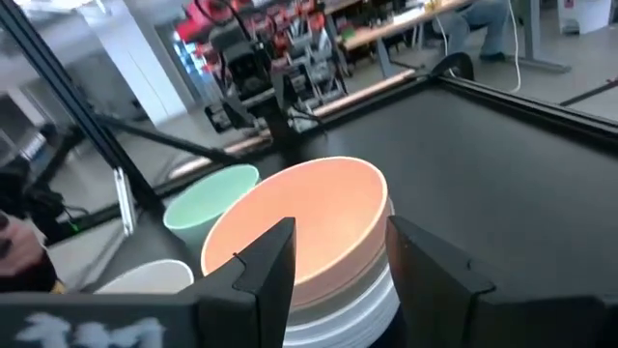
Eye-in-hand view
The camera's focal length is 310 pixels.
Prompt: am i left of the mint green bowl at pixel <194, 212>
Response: no

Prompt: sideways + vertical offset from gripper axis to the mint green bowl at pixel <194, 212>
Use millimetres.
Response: 194 millimetres left, then 173 millimetres down

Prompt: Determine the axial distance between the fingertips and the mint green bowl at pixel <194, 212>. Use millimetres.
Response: roughly 344 millimetres

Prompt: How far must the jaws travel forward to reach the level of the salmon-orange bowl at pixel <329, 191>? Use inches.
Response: roughly 7.0 inches

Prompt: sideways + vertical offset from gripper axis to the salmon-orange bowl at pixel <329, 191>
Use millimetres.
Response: 8 millimetres right, then 64 millimetres down

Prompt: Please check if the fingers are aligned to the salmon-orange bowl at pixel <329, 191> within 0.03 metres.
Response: no

